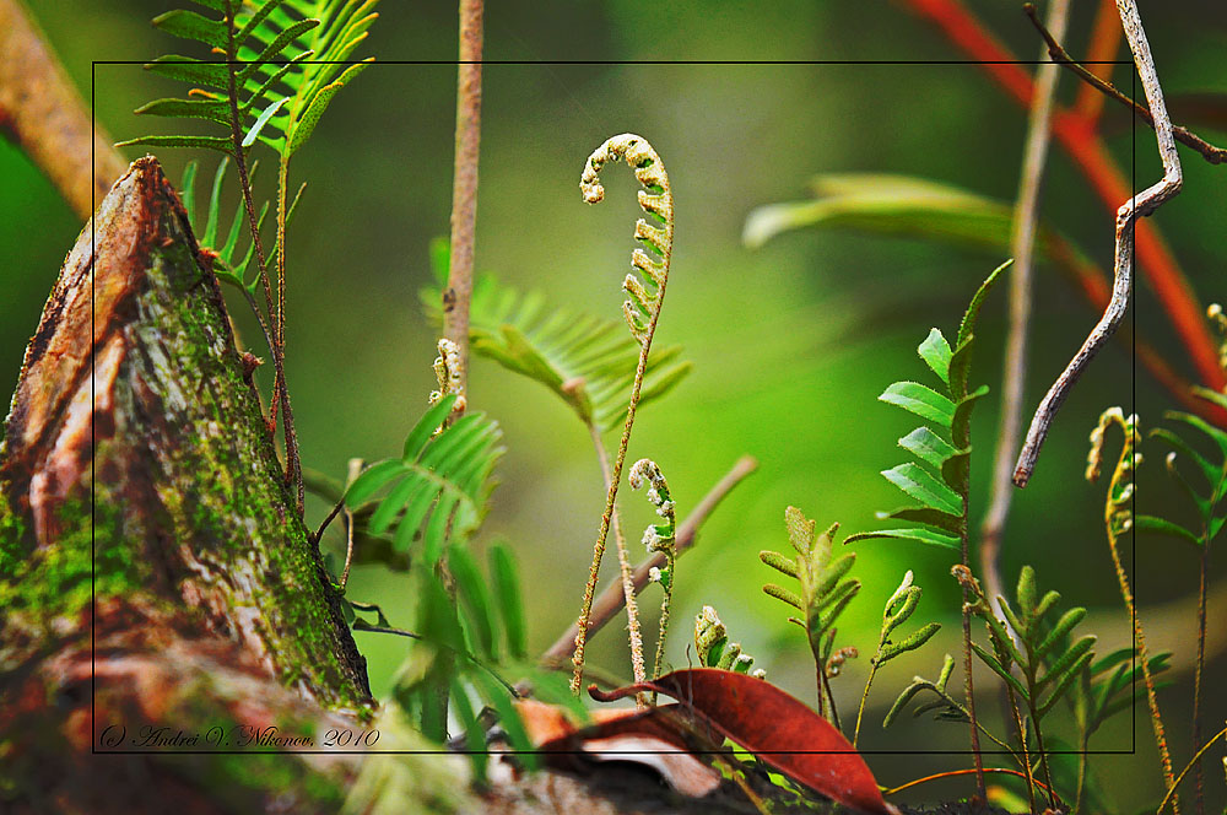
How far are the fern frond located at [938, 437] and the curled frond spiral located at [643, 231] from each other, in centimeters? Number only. 6.7
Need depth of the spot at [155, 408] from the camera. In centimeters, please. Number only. 18.3
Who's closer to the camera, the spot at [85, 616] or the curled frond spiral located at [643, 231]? spot at [85, 616]
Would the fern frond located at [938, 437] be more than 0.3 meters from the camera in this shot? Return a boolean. false
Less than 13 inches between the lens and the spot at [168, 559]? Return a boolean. true
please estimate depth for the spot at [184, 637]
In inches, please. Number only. 6.7
